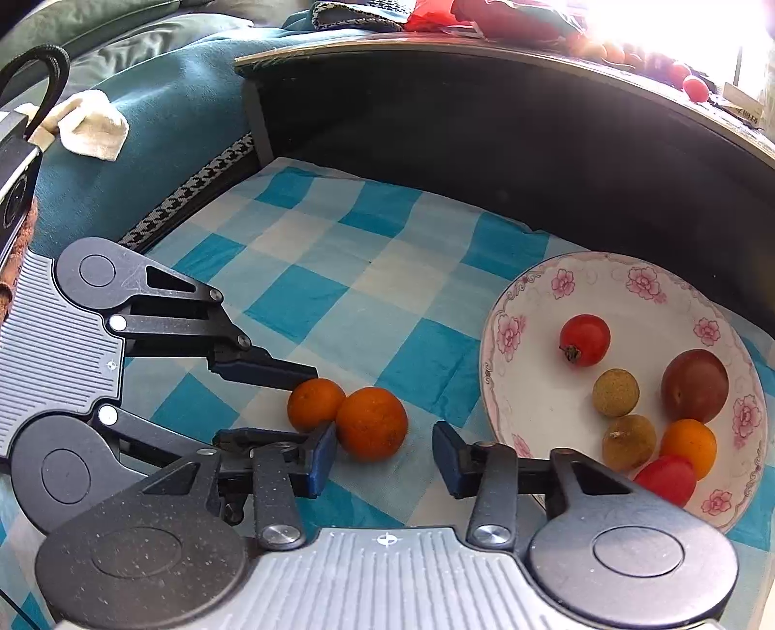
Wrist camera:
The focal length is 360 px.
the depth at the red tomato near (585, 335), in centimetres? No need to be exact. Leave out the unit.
17

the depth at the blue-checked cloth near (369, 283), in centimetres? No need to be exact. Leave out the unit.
24

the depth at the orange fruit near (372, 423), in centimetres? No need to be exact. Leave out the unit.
15

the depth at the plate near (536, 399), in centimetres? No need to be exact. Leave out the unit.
17

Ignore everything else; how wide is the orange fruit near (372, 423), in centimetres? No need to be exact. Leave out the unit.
3

